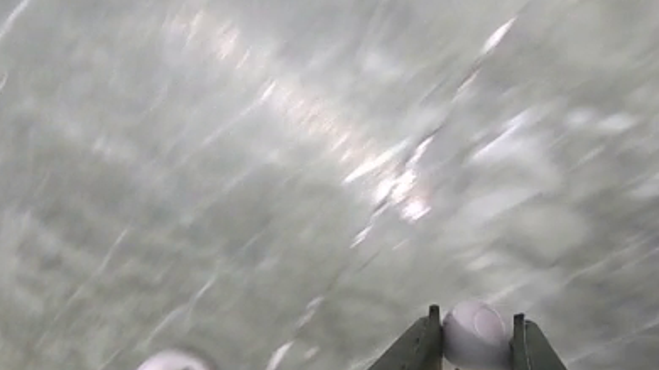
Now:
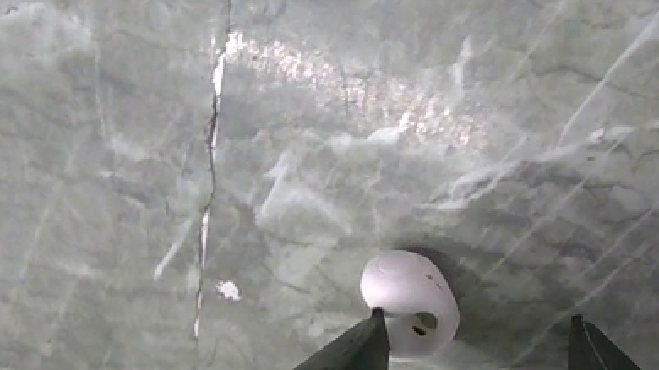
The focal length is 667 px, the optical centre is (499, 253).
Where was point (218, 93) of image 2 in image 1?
[489, 49]
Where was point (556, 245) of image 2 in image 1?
out of view
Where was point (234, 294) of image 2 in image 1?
[416, 214]
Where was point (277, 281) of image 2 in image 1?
[465, 212]
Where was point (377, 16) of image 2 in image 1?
[651, 35]
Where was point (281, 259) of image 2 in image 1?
[478, 195]
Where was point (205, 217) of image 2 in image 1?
[425, 142]
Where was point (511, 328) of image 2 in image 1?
[651, 299]
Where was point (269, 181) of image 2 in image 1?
[501, 129]
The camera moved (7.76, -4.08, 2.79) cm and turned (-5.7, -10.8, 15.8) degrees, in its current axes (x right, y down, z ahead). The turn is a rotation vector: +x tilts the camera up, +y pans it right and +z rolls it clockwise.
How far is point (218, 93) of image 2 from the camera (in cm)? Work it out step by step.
Match in image 1: (489, 49)
Lens distortion: small
Without the rotation = (489, 49) rotated by (5.7, 10.8, -15.8) degrees = (549, -34)
Disparity in x = 549 - 218 = 331 px
Pixels from centre = 549 - 499 = 50 px
Depth = (focal length × move right - pixels from centre × move ahead) / disparity = (667 × 7.76 - 50 × 2.79) / 331 = (5175.92 - 139.5) / 331 = 5036.42 / 331 = 15.2 cm
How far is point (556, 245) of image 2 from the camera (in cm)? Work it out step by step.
Match in image 1: out of view, so can't triangulate
Depth by eye ≈ 14.6 cm
